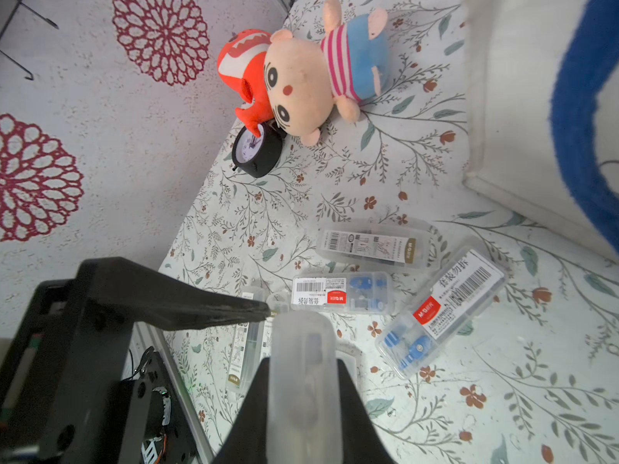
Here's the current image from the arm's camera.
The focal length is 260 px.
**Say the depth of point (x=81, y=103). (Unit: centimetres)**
45.1 centimetres

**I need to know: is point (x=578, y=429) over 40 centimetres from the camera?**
nope

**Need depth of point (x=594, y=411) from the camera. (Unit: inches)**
7.2 inches

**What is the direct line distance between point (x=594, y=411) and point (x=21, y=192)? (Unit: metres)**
0.774 metres

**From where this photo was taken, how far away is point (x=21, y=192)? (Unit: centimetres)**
44.6 centimetres

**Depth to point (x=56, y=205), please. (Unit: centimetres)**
48.3 centimetres

